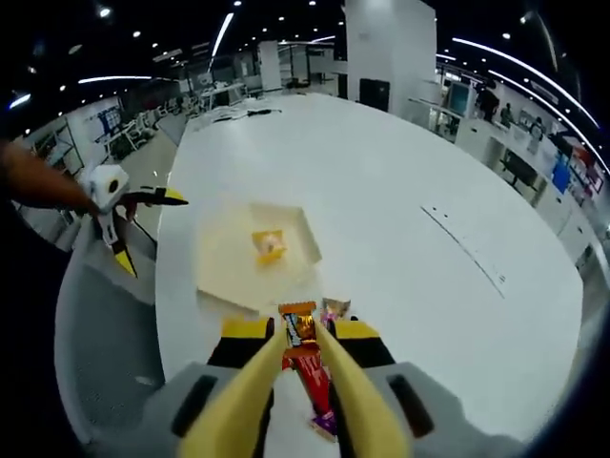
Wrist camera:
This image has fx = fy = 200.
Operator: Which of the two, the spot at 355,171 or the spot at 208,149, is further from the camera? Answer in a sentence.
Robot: Between the spot at 355,171 and the spot at 208,149, the object deeper in the scene is the spot at 208,149.
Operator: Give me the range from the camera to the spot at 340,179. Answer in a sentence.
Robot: Seen from the camera, the spot at 340,179 lies at a depth of 48.2 cm.
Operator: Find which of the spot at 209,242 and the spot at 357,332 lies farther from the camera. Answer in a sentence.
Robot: Ranking the spot at 209,242 and the spot at 357,332 by depth, the farther comes out as the spot at 209,242.
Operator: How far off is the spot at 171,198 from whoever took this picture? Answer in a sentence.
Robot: The spot at 171,198 has a depth from the camera of 32.4 cm.
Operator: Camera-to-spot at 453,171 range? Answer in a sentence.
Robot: The estimated depth of the spot at 453,171 from the camera is 52.4 cm.
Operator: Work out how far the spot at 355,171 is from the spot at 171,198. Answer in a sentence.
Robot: The 3D distance between the spot at 355,171 and the spot at 171,198 comes to 44.9 cm.
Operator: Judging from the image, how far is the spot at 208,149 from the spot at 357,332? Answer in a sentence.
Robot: distance from the spot at 208,149 to the spot at 357,332 is roughly 84.0 cm
